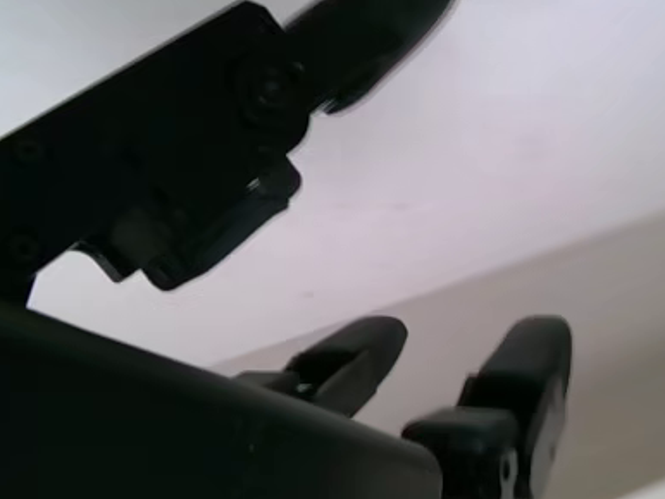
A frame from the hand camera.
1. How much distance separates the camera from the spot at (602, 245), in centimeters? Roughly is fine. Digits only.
70
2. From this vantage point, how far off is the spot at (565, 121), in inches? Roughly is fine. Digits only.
19
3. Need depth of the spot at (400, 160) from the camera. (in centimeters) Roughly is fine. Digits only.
47
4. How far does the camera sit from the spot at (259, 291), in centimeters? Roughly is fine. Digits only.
56
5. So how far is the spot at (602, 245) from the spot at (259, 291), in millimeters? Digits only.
376
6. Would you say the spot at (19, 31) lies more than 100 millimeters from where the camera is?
yes
